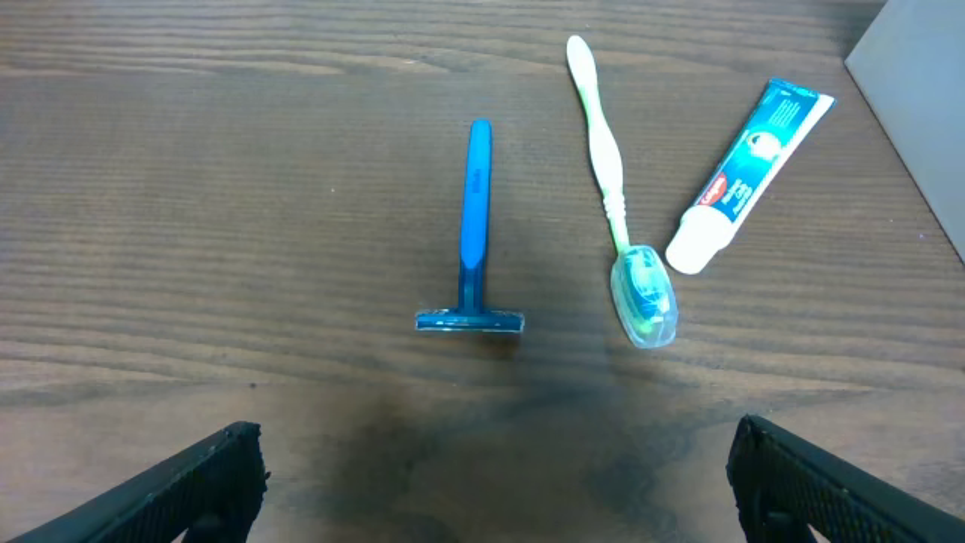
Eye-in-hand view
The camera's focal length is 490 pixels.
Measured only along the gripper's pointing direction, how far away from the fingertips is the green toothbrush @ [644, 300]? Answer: Approximately 8.9cm
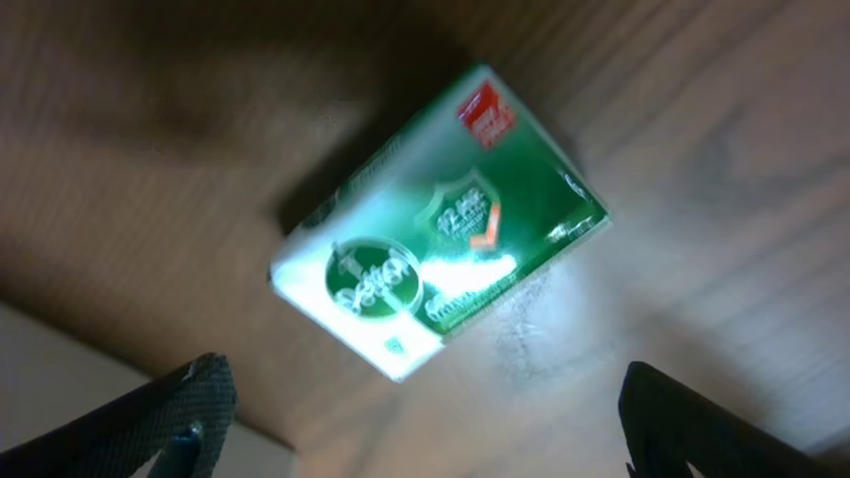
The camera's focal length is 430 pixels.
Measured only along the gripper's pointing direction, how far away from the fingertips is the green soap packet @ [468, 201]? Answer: Approximately 3.3cm
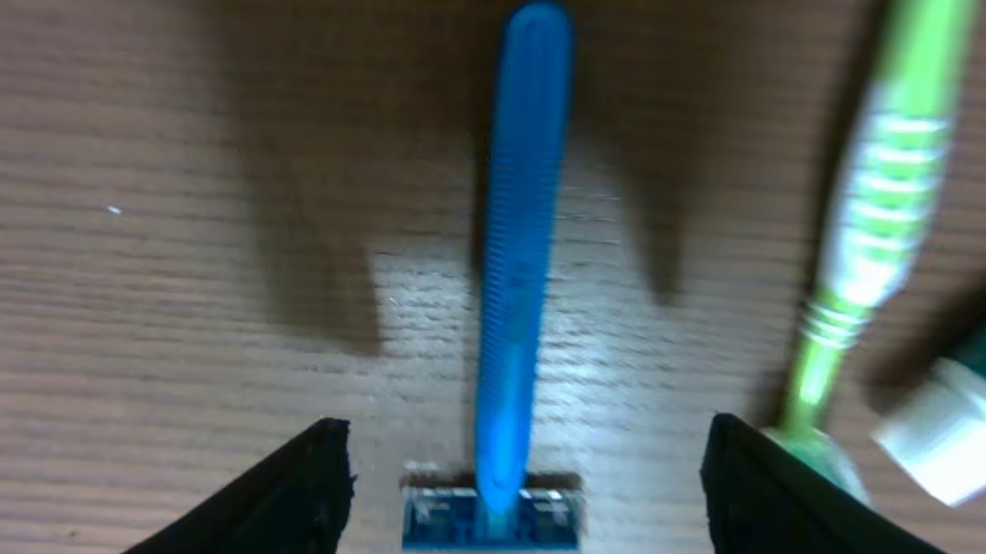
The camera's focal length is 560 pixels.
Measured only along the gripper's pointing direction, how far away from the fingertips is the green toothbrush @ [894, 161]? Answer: Approximately 2.0cm
